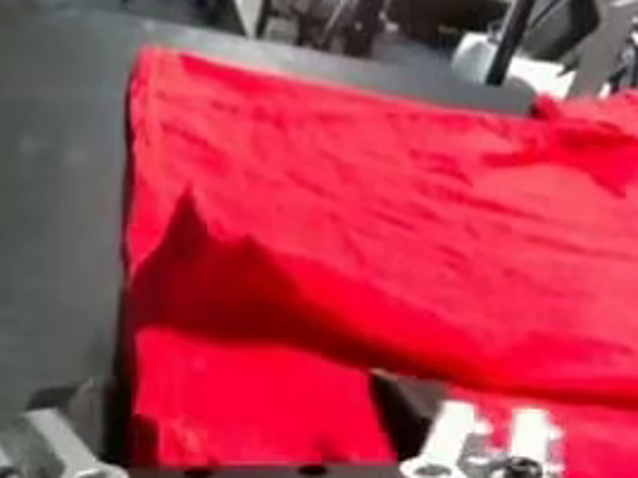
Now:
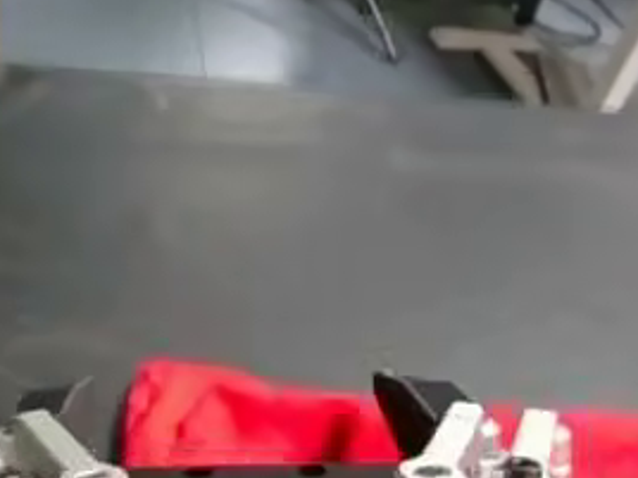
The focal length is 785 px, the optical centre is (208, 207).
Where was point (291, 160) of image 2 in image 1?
[224, 62]
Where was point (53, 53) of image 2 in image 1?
hidden
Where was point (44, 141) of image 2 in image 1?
[76, 34]
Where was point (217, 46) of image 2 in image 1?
hidden
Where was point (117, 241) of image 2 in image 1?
[118, 73]
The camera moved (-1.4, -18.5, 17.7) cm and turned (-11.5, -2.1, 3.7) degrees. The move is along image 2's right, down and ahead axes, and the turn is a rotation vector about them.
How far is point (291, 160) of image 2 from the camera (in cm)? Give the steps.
Same point in image 1: (224, 62)
Lens distortion: small
Corrected for the turn = (224, 62) rotated by (11.5, 2.1, -3.7) degrees = (239, -112)
Disparity in y = -112 - 160 = -272 px
Pixels from centre = -112 - 207 = -319 px
Depth = (focal length * move down - pixels from centre * move ahead) / disparity = (785 * (-18.5) - (-319) * 17.7) / (-272) = (-14522.5 - (-5646.3)) / (-272) = -8876.2 / (-272) = 32.6 cm
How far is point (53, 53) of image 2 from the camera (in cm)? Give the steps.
Same point in image 1: hidden, so can't triangulate
Depth ≈ 185.2 cm
